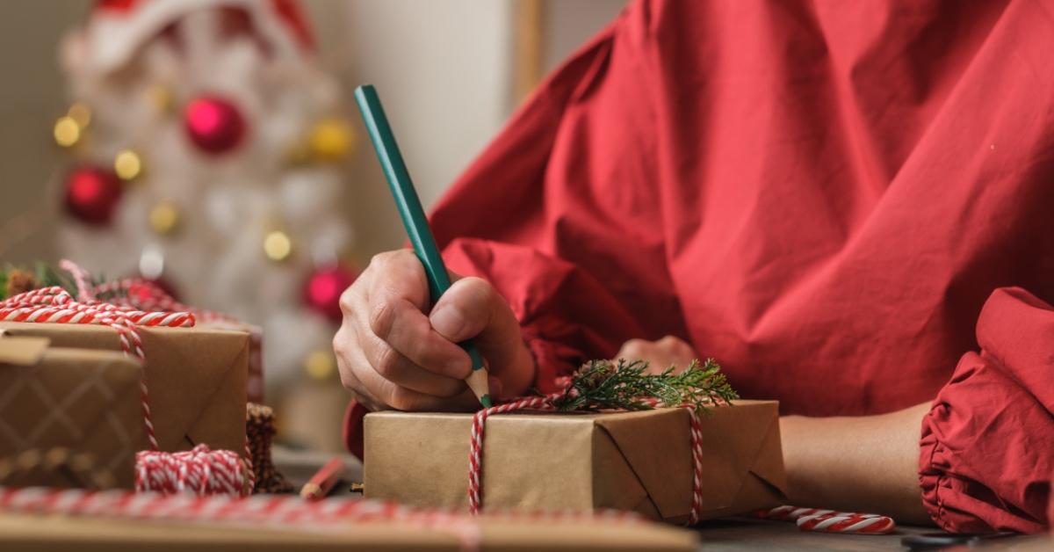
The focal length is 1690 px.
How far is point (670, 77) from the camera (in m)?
1.177
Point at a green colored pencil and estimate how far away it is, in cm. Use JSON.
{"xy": [415, 217], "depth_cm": 84.1}
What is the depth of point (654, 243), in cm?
114.7
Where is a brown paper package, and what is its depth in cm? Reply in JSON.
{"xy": [581, 461], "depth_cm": 71.9}
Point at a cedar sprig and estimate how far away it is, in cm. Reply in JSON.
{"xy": [644, 387], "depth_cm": 77.6}
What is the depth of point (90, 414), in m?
0.629
